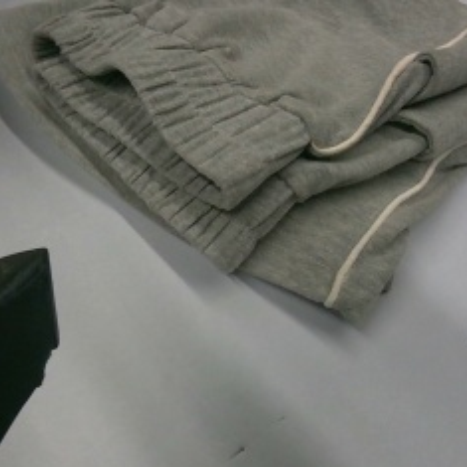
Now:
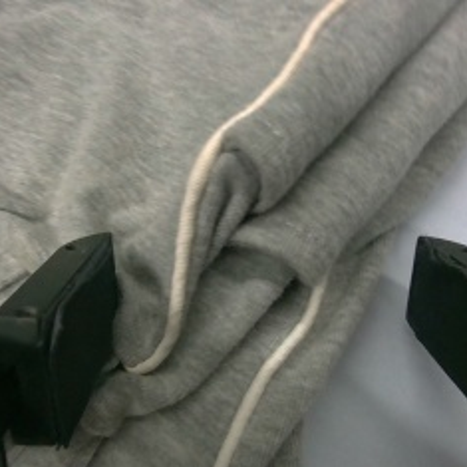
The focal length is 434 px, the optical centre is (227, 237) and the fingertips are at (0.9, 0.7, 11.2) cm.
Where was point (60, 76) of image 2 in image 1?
[287, 46]
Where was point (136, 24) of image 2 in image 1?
[334, 32]
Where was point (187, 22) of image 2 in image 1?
[370, 37]
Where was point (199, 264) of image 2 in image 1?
[382, 111]
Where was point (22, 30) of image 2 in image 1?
[272, 13]
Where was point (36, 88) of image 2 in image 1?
[273, 48]
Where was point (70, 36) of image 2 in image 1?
[294, 28]
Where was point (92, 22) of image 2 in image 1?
[307, 24]
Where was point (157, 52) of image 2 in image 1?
[347, 48]
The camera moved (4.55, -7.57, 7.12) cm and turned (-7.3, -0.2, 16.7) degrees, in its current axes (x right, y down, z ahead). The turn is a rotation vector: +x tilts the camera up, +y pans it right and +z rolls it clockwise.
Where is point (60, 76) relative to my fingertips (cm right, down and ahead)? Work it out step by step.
Same point in image 1: (287, 46)
Lens distortion: small
With the camera's turn undone = (287, 46) rotated by (7.3, 0.2, -16.7) degrees = (223, -34)
Parallax in x = 223 - 60 = 163 px
Pixels from centre = 223 - 227 = -4 px
Depth = (focal length · move right - pixels from centre · move ahead) / parallax = (434 · 4.55 - (-4) · 7.12) / 163 = (1974.7 - (-28.48)) / 163 = 2003.18 / 163 = 12.3 cm
Right of the camera = (x - centre x) · depth / focal length = (60 - 227) · 12.3 / 434 = -4.7 cm
Down from the camera = (y - centre y) · depth / focal length = (76 - 237) · 12.3 / 434 = -4.6 cm
From the fingertips = (right, down, depth) - fingertips = (-4.7, -4.6, 12.3) - (0.9, 0.7, 11.2) = (-5.6, -5.3, 1.1) cm
Would closing now pinch that exact spot? no
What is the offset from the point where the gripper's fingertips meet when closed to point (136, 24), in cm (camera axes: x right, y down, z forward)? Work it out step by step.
Same point in image 1: (334, 32)
Lens distortion: small
With the camera's turn undone = (334, 32) rotated by (7.3, 0.2, -16.7) degrees = (267, -65)
Parallax in x = 267 - 136 = 131 px
Pixels from centre = 267 - 227 = 40 px
Depth = (focal length · move right - pixels from centre · move ahead) / parallax = (434 · 4.55 - 40 · 7.12) / 131 = (1974.7 - 284.8) / 131 = 1689.9 / 131 = 12.9 cm
Right of the camera = (x - centre x) · depth / focal length = (136 - 227) · 12.9 / 434 = -2.7 cm
Down from the camera = (y - centre y) · depth / focal length = (24 - 237) · 12.9 / 434 = -6.3 cm
From the fingertips = (right, down, depth) - fingertips = (-2.7, -6.3, 12.9) - (0.9, 0.7, 11.2) = (-3.6, -7.0, 1.7) cm
Would closing now pinch that exact spot? no
